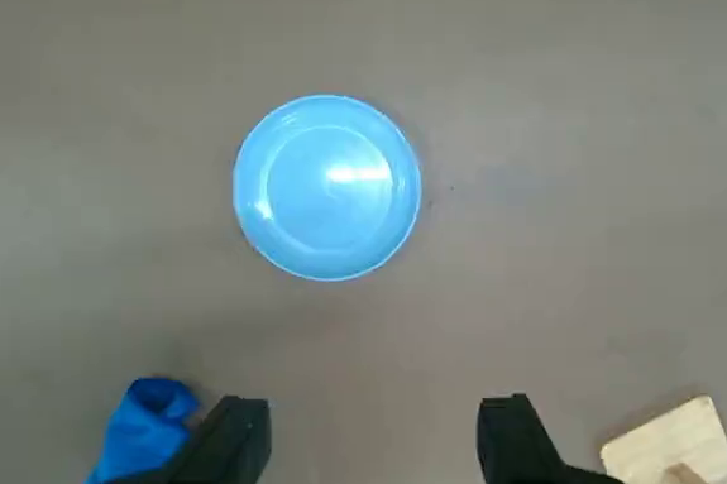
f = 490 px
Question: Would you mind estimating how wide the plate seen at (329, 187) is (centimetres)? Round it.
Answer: about 20 centimetres

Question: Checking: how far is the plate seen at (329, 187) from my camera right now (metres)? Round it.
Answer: about 0.54 metres

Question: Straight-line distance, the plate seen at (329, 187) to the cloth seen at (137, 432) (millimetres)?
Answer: about 328 millimetres

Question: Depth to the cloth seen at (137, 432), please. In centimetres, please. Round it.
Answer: about 51 centimetres

